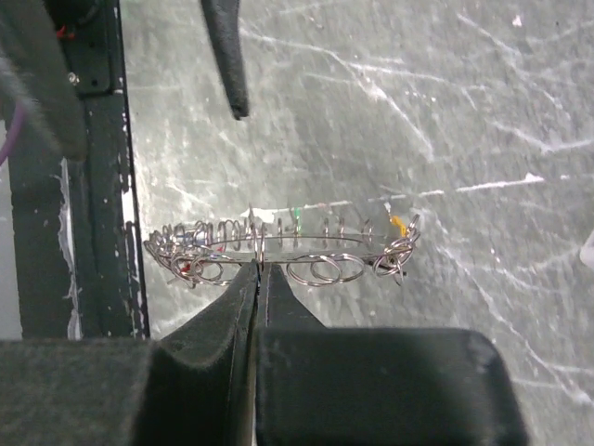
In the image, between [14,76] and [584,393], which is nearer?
[14,76]

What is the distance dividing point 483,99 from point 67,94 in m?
0.444

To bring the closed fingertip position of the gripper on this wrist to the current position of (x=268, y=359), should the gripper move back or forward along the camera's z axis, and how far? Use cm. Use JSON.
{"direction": "back", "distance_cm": 11.6}

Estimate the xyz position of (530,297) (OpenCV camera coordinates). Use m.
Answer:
(0.246, 0.079, 0.434)

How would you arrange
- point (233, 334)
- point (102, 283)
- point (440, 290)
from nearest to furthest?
point (233, 334) < point (102, 283) < point (440, 290)

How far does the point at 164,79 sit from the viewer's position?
41.1 centimetres

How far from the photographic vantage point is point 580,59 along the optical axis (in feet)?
1.514

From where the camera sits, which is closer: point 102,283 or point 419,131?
point 102,283

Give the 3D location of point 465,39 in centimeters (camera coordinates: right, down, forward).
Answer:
(18.5, -20.2, 44.9)

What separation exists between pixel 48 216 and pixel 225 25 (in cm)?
36.9

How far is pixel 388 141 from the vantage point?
0.431 meters

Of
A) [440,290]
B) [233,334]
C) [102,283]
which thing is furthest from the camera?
[440,290]

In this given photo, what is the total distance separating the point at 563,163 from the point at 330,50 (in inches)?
11.11

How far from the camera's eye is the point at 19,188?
0.384m

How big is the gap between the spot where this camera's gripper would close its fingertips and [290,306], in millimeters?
52

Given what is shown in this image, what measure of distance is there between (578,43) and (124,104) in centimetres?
50.4

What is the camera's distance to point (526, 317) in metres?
0.432

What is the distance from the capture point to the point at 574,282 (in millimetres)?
440

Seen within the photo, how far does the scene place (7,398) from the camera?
3.0 cm

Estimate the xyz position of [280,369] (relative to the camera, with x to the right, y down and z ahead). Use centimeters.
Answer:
(-0.1, 1.2, 3.2)

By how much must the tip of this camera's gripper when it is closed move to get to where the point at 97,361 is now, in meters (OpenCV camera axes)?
(-0.004, -0.007, -0.117)

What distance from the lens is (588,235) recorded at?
446 millimetres

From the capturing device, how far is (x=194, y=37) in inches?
16.46

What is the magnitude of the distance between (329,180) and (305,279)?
0.104 m

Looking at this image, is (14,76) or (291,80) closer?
(14,76)

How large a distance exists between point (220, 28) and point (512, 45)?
1.527ft

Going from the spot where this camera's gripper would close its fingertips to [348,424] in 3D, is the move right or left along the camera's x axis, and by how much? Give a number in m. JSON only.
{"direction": "right", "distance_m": 0.016}
